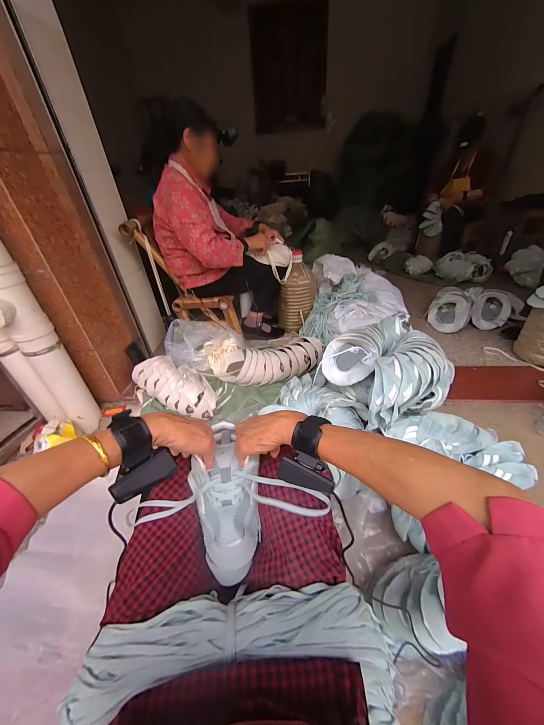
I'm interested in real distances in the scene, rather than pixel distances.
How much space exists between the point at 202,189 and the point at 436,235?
6.455 feet

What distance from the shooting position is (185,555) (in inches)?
15.56

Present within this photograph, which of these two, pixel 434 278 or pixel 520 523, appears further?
pixel 434 278

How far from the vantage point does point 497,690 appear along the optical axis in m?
0.148

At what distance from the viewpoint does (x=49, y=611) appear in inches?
25.70

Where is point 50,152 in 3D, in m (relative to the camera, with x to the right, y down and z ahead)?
(-0.702, -0.667, 0.828)

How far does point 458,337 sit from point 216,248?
49.03 inches

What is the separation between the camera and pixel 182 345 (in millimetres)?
1263

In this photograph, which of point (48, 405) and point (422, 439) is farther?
point (48, 405)

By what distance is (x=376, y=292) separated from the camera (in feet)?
4.384

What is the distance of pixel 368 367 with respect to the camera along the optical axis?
0.854 metres

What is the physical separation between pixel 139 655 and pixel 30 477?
0.842 feet

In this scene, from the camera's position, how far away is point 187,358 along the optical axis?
1.229 metres

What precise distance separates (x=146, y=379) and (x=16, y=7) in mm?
1095

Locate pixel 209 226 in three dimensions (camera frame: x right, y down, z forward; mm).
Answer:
(-239, -521, 1003)

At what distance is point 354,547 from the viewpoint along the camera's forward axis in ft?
2.218

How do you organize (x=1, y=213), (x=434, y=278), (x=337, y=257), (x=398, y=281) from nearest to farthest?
(x=1, y=213) < (x=337, y=257) < (x=434, y=278) < (x=398, y=281)

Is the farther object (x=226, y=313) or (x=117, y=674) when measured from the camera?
(x=226, y=313)

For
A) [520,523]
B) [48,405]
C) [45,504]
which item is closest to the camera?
[520,523]

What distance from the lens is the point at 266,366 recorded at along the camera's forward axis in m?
1.070

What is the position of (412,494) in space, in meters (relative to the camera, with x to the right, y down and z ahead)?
(0.127, 0.119, 0.235)

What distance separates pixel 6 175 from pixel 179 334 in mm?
722

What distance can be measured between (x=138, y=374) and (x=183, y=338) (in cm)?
27.8
